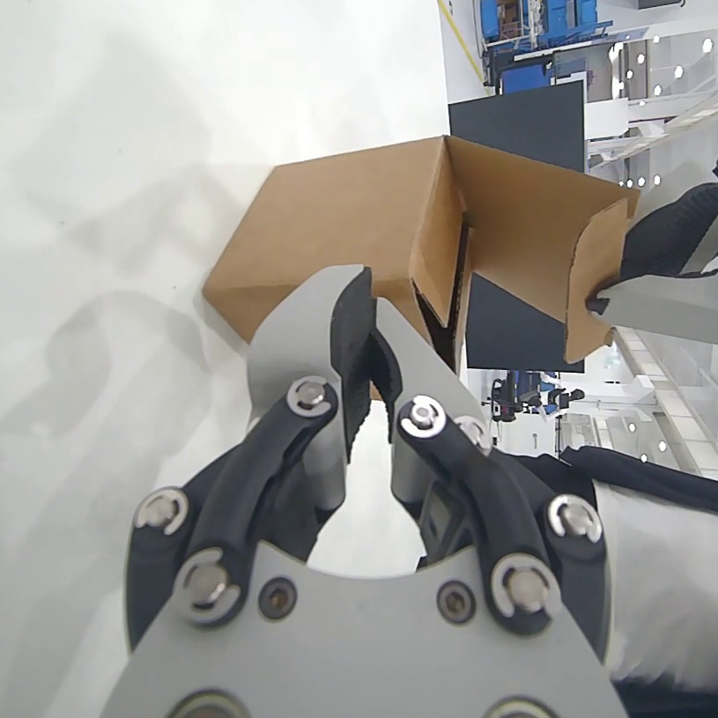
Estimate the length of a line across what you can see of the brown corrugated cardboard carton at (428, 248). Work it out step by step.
Physical size ≈ 14.7 cm
Edge pixels: (240, 225), (617, 272)
Apparent size = sqrt((617 - 240)^2 + (272 - 225)^2) = 380 px
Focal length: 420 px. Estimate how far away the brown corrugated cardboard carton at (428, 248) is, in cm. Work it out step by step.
Depth = focal length * physical size / apparent size = 420 * 14.7 / 380 = 16.2 cm
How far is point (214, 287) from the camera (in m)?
0.157
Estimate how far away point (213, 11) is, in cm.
17.0
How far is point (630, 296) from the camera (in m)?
0.139
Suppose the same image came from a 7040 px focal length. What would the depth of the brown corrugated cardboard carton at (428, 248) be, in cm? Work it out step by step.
Depth = focal length * physical size / apparent size = 7040 * 14.7 / 380 = 272.3 cm
